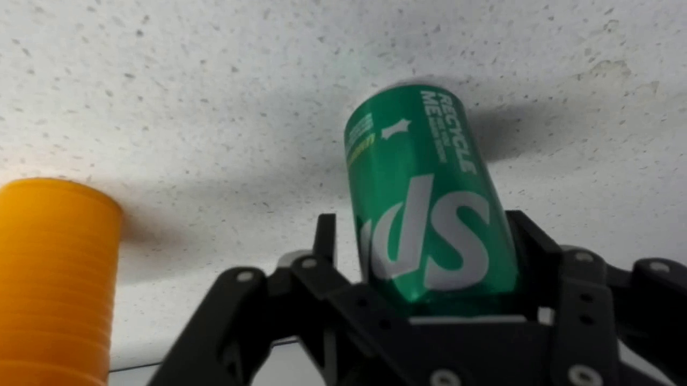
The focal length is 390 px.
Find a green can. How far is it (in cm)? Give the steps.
Position in the image: (418, 144)
Endpoints: (353, 213), (496, 193)
Size in the image = √((496 - 353)² + (213 - 193)²) = 144 px
Real size ≈ 5.3 cm
Distance from the camera = focal length · real size / size in the image = 390 · 5.3 / 144 = 14.4 cm
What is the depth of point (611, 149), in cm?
22.6
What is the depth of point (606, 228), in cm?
31.2
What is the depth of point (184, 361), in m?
0.08
